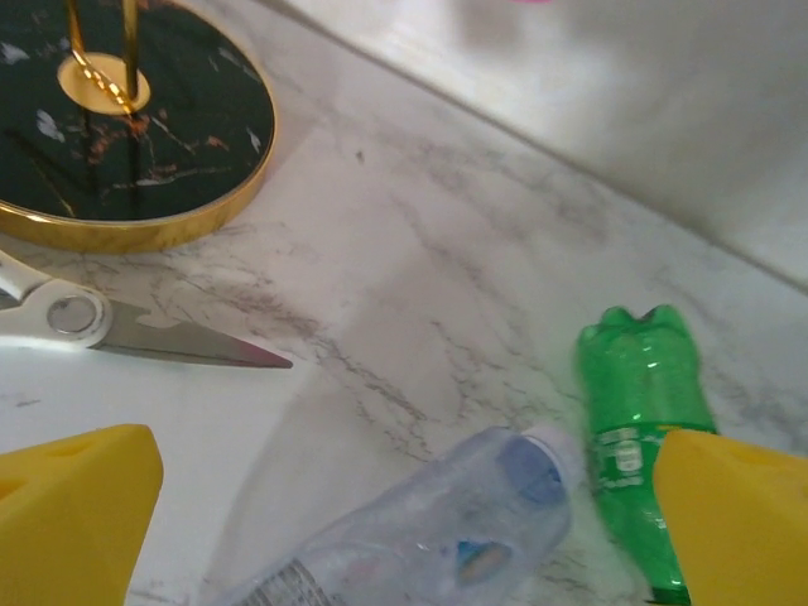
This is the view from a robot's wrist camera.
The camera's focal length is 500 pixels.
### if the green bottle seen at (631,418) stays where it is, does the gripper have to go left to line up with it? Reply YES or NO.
NO

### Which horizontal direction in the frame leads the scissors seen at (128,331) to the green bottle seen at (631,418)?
right

